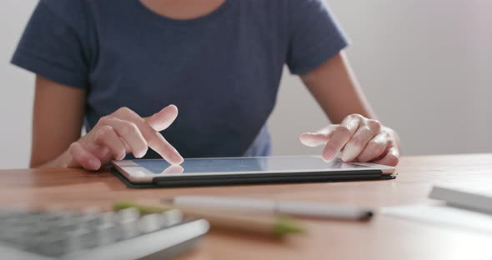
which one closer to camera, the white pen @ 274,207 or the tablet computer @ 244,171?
The white pen

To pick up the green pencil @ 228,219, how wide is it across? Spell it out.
One centimetre

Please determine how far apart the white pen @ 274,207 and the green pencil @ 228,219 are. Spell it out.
Four centimetres

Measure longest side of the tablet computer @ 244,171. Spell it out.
Twenty-four centimetres

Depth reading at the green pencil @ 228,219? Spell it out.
Fifty-five centimetres

